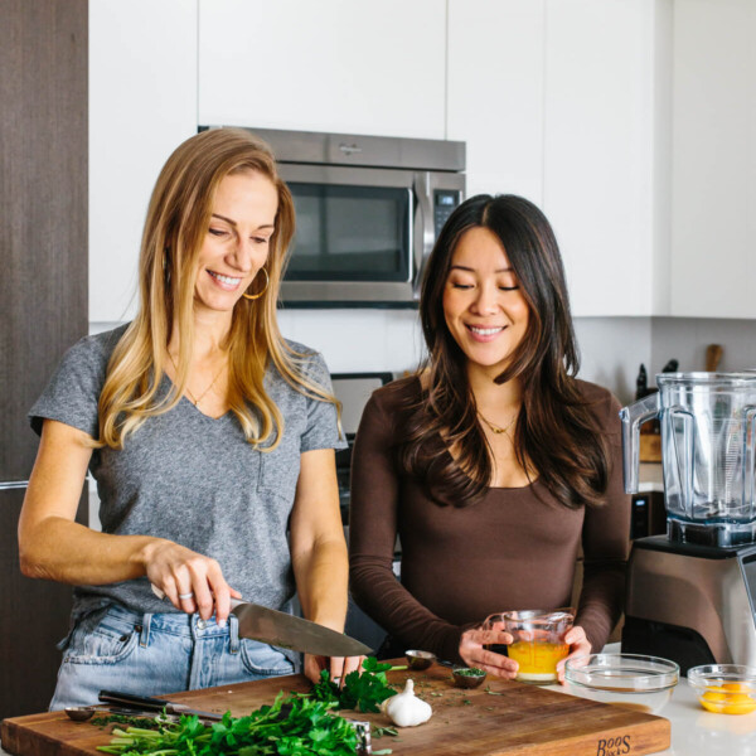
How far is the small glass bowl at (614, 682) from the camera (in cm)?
147.2
